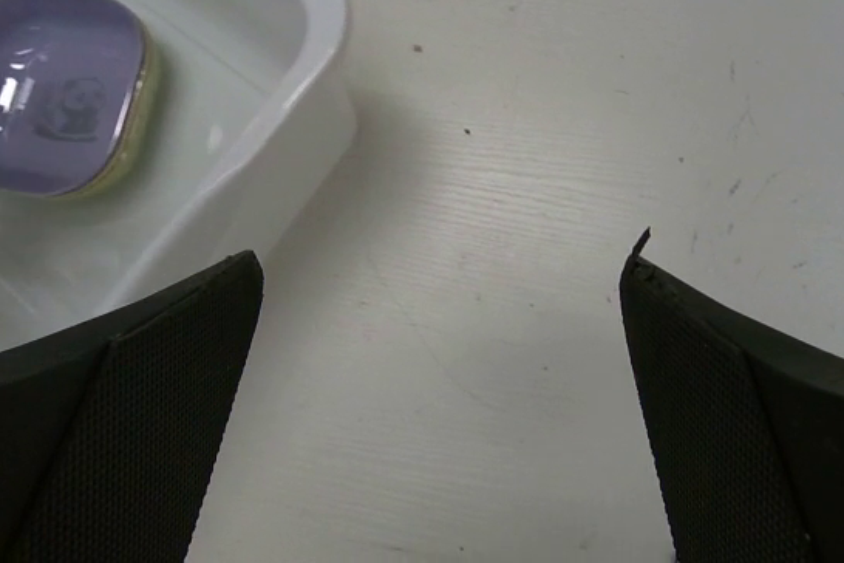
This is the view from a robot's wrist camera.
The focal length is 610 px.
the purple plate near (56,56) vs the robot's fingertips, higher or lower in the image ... higher
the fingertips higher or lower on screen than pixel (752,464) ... higher
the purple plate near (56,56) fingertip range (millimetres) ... 429
